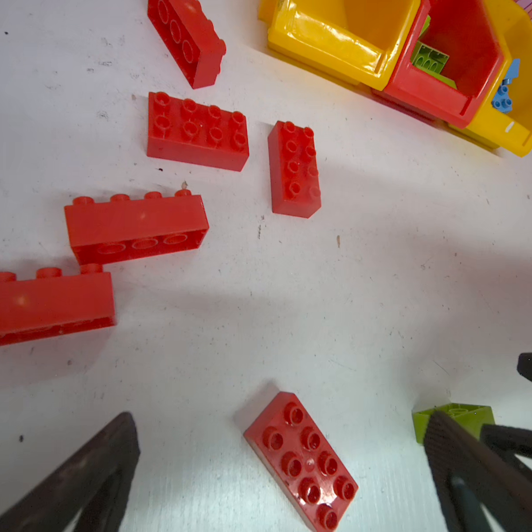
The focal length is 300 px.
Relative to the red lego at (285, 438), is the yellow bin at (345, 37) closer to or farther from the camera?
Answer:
Farther.
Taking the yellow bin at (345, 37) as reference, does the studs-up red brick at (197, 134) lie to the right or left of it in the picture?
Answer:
Left.
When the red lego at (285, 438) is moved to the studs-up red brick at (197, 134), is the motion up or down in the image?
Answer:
Up.
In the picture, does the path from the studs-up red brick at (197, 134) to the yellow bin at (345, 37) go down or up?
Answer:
Up.
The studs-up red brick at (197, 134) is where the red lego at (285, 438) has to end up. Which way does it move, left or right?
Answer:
Left.
